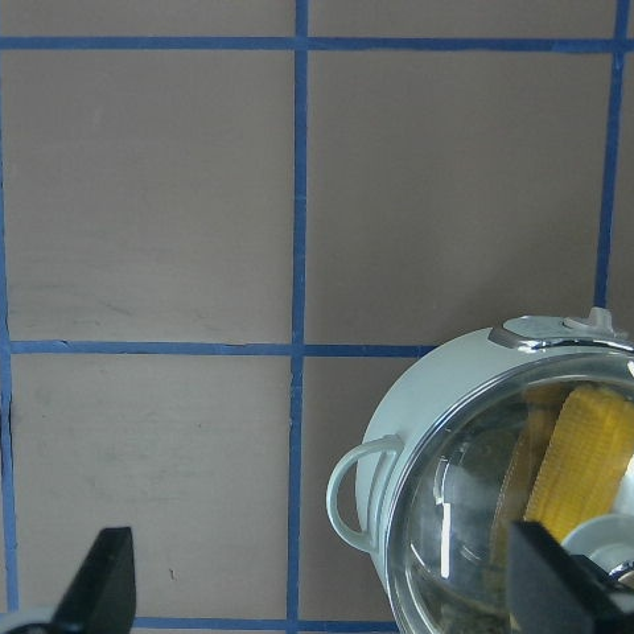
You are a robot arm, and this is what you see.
Q1. Suppose you drive the end effector forward by 100 millimeters. Would you still come up short of the corn seen at x=595, y=441? (Y/N)
A1. Y

Q2. How far to the side of the end effector does the corn seen at x=595, y=441 lie, in mm? A rough figure will do.
A2. 204 millimeters to the right

